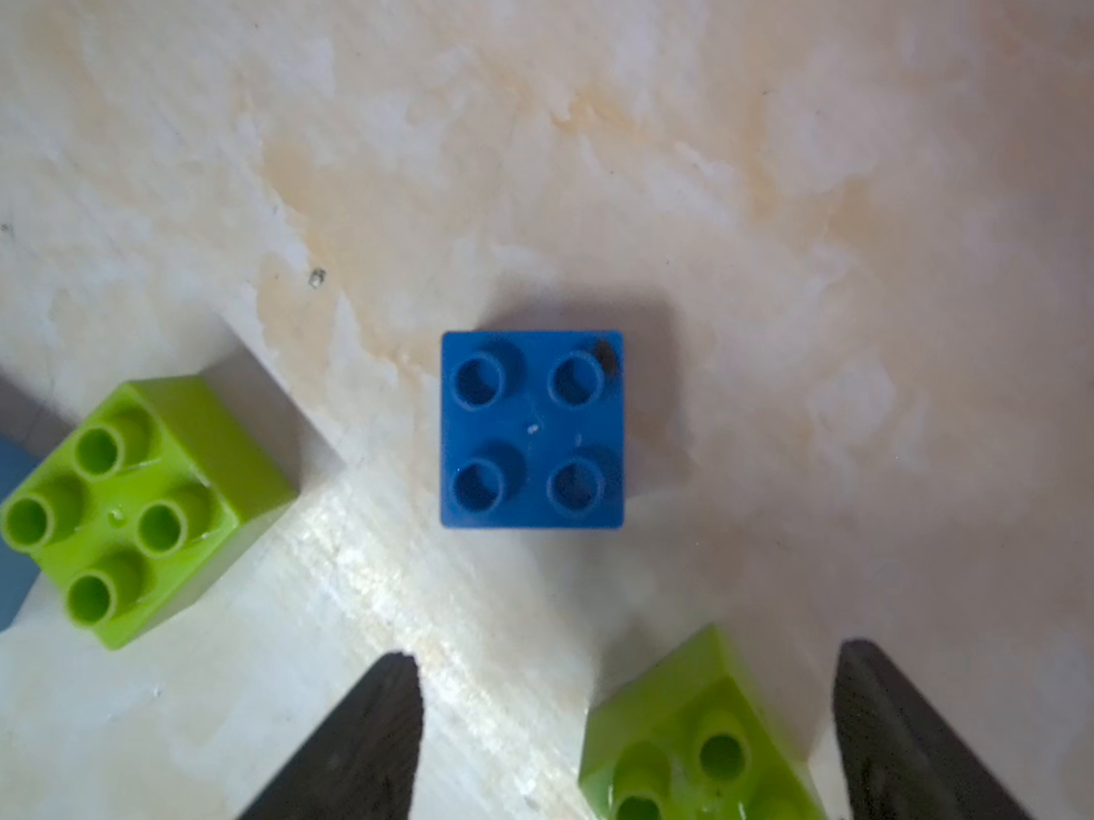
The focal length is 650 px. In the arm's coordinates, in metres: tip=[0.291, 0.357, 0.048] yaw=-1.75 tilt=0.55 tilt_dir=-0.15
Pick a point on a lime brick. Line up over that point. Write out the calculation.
Lime brick: at (703, 772)
Going straight down, the gripper lands at: (634, 606)
Offset right in the image ≈ 0.011 m
Offset up in the image ≈ -0.015 m
Image right, in the arm's axes = (cos(yaw), sin(yaw)) = (cos(-1.75), sin(-1.75)) = (-0.178, -0.984)
Image up, in the arm's axes = (-sin(yaw), cos(yaw)) = (0.984, -0.178)
Move = offset right × image right + offset up × image up = 0.011 × (-0.178, -0.984) + (-0.015) × (0.984, -0.178) = (-0.017, -0.008) m
Target = tip + move = (0.291, 0.357) + (-0.017, -0.008) = (0.274, 0.349) m
Distance to move = √((-0.017)² + (-0.008)²) = 0.019 m
Lined up already (within 0.02 m)? 0.019 < 0.02, so yes
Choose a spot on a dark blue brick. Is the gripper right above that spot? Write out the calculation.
Dark blue brick: at (531, 428)
Going straight down, the gripper lands at: (634, 606)
Offset right in the image ≈ -0.017 m
Offset up in the image ≈ 0.033 m
Image right, in the arm's axes = (cos(yaw), sin(yaw)) = (cos(-1.75), sin(-1.75)) = (-0.178, -0.984)
Image up, in the arm's axes = (-sin(yaw), cos(yaw)) = (0.984, -0.178)
Move = offset right × image right + offset up × image up = -0.017 × (-0.178, -0.984) + 0.033 × (0.984, -0.178) = (0.035, 0.011) m
Target = tip + move = (0.291, 0.357) + (0.035, 0.011) = (0.326, 0.368) m
Distance to move = √(0.035² + 0.011²) = 0.037 m
Lined up (within 0.02 m)? 0.037 ≥ 0.02, so no
